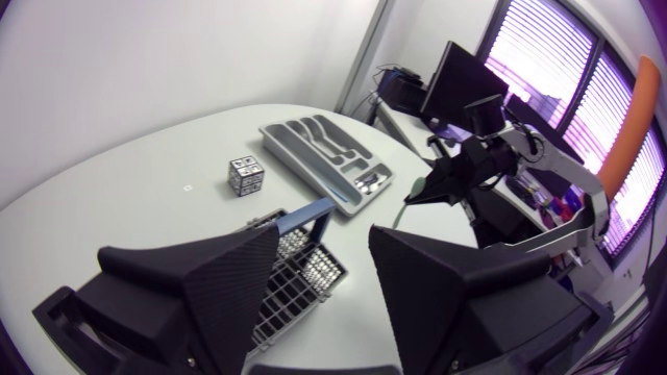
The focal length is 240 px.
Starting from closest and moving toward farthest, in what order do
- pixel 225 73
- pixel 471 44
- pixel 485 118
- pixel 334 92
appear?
1. pixel 485 118
2. pixel 225 73
3. pixel 334 92
4. pixel 471 44

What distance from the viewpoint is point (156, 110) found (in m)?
0.554

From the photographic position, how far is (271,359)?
0.270 metres

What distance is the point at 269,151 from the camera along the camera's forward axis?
26.42 inches

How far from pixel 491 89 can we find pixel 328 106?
1063 millimetres

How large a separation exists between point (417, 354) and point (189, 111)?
2.652 ft

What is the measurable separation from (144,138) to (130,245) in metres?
0.354

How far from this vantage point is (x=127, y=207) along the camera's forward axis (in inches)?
14.41

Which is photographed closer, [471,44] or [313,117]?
[313,117]

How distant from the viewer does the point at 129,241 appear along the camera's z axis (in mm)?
320

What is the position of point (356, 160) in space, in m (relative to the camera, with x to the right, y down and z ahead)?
(0.101, -0.027, 0.715)

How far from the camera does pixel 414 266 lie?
0.205ft

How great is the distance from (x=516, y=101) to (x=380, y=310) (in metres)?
1.664

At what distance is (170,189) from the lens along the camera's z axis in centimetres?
45.0

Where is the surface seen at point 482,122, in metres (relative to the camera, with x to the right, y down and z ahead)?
(0.252, -0.076, 0.310)

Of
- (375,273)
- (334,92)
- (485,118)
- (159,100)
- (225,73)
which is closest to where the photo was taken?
(485,118)

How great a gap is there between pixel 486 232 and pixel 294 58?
222.2cm

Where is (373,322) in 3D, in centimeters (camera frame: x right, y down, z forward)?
(9.4, 28.6, 37.0)

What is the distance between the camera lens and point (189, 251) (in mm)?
54

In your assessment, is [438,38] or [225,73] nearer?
[225,73]

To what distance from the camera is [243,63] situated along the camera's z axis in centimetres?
73.1

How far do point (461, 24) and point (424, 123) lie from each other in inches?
46.17

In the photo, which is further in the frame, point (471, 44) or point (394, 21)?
point (471, 44)
